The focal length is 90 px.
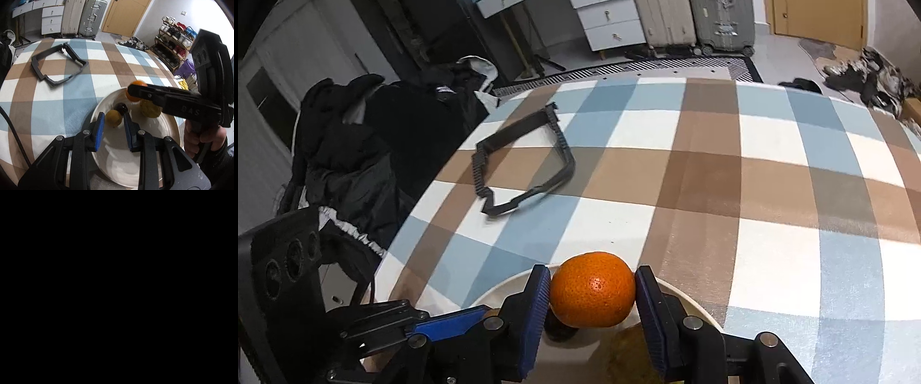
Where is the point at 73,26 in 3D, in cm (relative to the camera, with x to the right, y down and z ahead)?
(-66.6, -104.3, 104.4)

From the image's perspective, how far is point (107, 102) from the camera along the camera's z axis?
0.501ft

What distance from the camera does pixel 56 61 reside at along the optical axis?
0.195 meters

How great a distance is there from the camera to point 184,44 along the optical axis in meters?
0.917

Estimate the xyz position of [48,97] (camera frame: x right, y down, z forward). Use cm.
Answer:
(-12.3, 1.2, 13.6)

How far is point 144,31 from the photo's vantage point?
1.850m

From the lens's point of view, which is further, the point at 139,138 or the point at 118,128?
the point at 118,128

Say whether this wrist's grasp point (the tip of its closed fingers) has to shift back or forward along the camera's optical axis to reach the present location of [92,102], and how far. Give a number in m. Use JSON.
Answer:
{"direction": "forward", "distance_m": 0.035}

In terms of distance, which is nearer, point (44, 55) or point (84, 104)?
point (84, 104)

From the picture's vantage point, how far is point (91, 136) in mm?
73

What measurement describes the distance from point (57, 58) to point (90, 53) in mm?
107

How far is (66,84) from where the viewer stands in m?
0.167

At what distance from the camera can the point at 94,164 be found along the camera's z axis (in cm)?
10.0

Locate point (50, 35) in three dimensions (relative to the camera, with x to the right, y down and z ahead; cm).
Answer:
(-109.9, -95.0, 100.7)

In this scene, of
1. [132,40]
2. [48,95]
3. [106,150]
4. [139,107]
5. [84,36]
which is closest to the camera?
[106,150]

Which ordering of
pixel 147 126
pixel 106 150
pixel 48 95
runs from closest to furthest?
pixel 106 150, pixel 48 95, pixel 147 126

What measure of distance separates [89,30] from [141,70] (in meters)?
1.413

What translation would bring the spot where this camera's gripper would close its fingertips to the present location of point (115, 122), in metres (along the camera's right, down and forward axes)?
(0.002, 0.013, 0.003)

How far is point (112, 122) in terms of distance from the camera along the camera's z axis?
0.132 meters

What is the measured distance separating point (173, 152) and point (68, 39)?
0.414 meters

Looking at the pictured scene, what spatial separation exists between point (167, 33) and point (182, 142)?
1602 mm

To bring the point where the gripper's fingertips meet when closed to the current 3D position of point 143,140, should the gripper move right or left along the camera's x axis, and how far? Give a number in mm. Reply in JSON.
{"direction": "right", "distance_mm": 24}

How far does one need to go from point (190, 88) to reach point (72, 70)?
115.0 cm

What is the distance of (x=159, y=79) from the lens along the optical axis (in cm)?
31.5

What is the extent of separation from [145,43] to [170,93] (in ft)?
7.619

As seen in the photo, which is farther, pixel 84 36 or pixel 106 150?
pixel 84 36

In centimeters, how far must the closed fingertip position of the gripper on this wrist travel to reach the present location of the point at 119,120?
1.5
